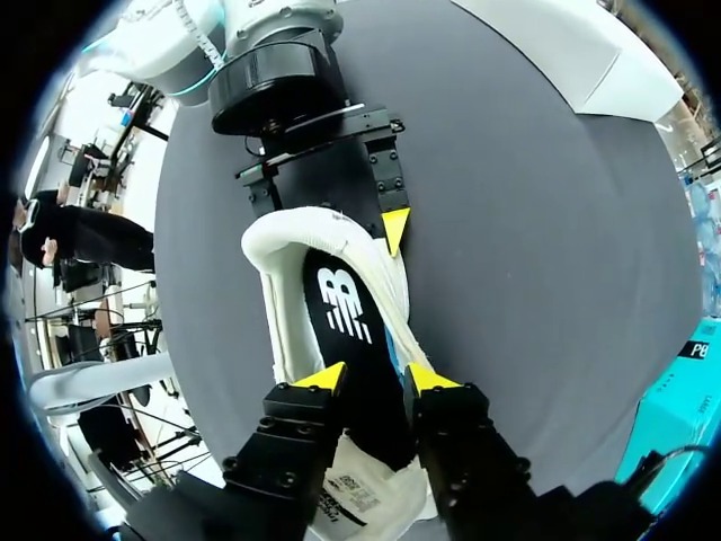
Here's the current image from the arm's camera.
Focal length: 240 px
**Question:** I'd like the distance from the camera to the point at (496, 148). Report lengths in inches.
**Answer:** 7.3 in.

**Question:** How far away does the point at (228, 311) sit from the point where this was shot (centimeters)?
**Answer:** It's 23.5 cm away.

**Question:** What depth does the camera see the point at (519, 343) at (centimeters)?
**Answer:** 17.8 cm or so.

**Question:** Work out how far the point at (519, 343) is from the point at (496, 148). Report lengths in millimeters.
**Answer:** It comes to 185 mm.

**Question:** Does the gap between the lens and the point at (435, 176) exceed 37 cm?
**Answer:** no

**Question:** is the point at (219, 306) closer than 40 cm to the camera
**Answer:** yes

